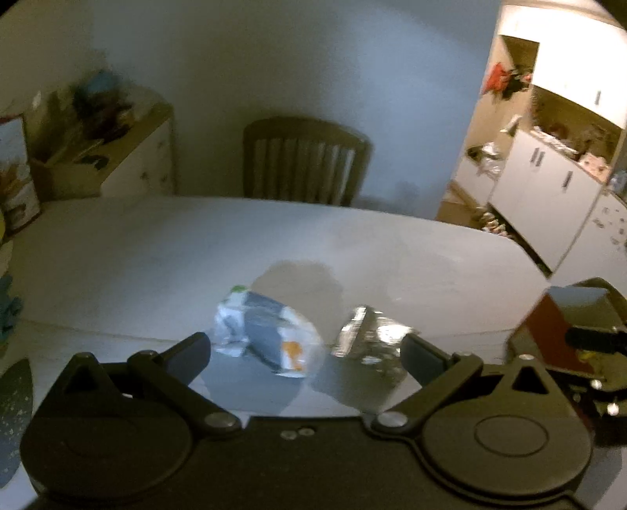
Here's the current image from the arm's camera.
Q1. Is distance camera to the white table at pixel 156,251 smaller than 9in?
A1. no

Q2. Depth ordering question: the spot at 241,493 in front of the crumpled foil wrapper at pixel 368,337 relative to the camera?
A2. yes

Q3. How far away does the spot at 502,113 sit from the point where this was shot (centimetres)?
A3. Depth: 211.1cm.

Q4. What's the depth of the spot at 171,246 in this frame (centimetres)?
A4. Close to 38.5cm.

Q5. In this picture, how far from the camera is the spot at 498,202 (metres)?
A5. The depth is 2.115m.

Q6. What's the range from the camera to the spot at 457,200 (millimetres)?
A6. About 2520mm.

